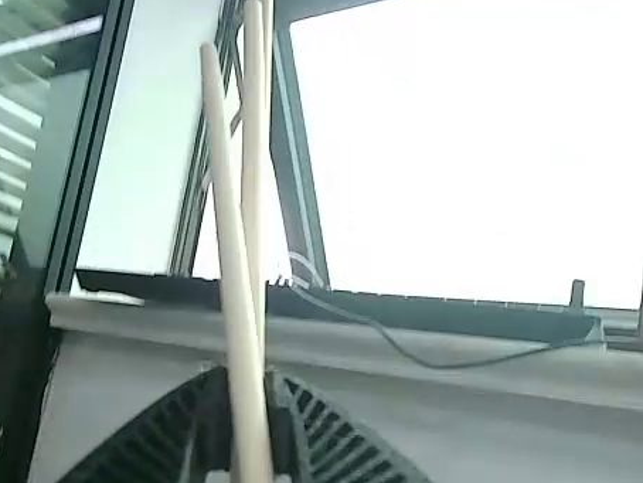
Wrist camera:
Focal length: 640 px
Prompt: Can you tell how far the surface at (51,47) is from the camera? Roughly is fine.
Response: The camera is 0.70 m from the surface at (51,47).

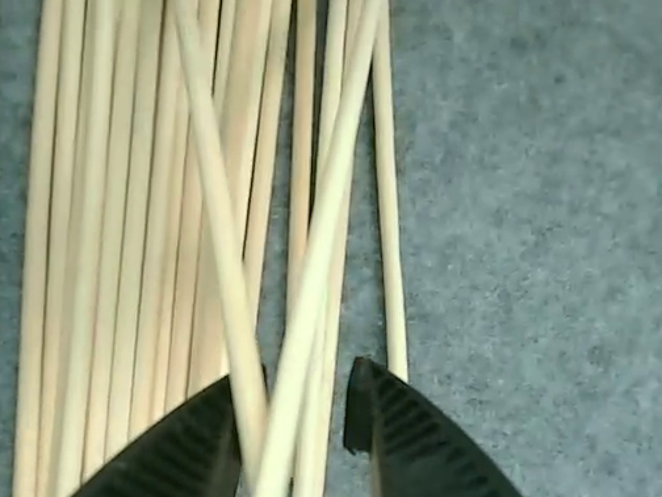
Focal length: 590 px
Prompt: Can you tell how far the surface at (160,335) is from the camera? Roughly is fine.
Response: The camera is 0.17 m from the surface at (160,335).

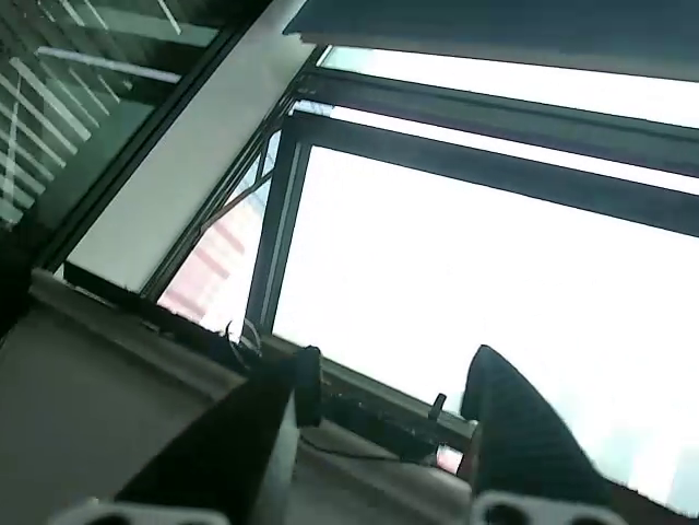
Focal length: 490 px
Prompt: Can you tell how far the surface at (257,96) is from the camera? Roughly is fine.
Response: The camera is 0.98 m from the surface at (257,96).

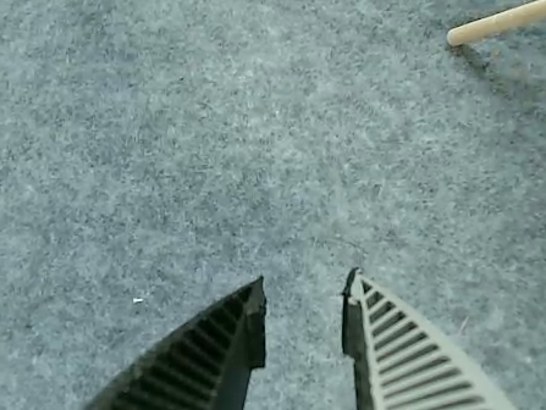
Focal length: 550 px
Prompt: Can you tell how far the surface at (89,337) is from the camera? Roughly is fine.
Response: The camera is 0.18 m from the surface at (89,337).

